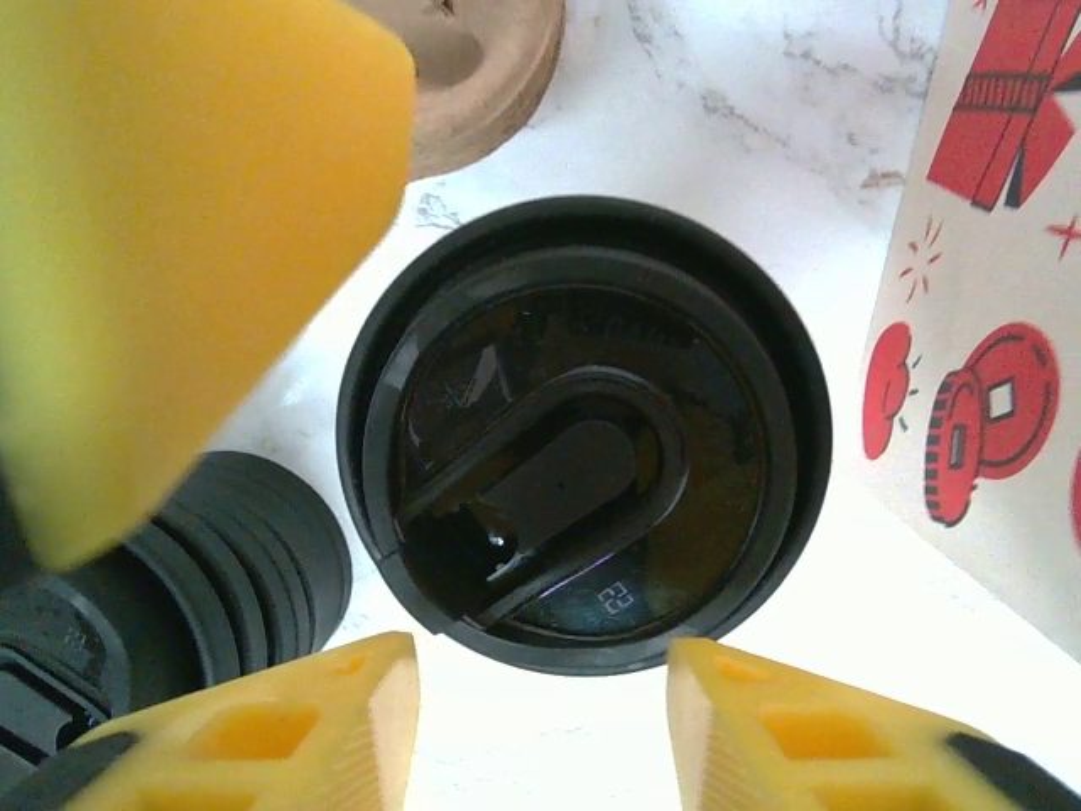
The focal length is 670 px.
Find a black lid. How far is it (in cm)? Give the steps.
Pixel: (583, 406)
Edges: (362, 538), (804, 330)
Apparent span = √((804 − 362)² + (538 − 330)²) = 488 px
Physical span ≈ 8.0 cm
Depth = focal length × physical span / apparent span = 670 × 8.0 / 488 = 11.0 cm
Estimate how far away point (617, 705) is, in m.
0.250
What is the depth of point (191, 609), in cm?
16.1
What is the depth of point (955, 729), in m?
0.065
